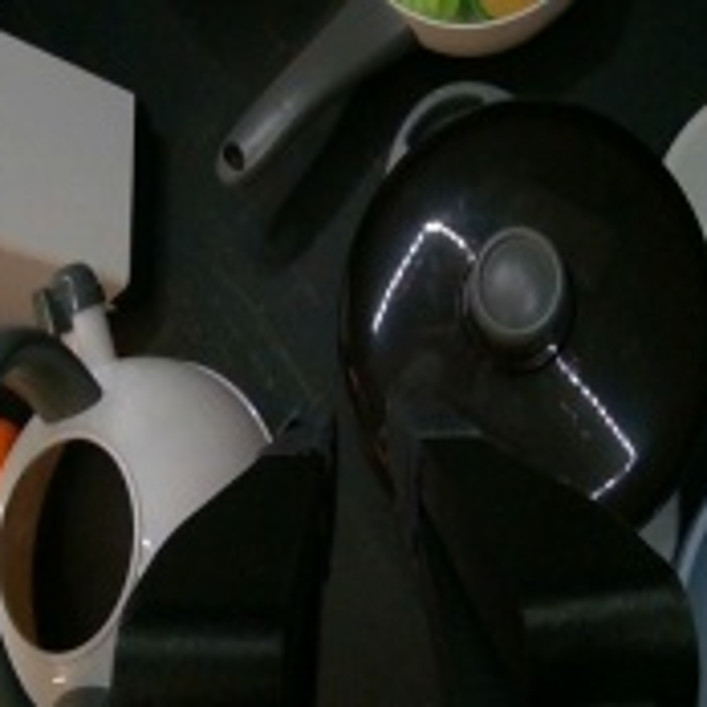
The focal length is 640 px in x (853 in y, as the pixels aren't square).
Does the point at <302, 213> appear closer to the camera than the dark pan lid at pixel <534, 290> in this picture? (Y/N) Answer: N
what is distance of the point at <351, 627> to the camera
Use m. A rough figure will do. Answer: 0.34
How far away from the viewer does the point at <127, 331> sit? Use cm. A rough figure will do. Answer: 40
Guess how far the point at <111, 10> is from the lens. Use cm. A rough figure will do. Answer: 47
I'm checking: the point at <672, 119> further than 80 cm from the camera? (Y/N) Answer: N
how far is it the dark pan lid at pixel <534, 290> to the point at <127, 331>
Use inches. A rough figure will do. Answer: 11
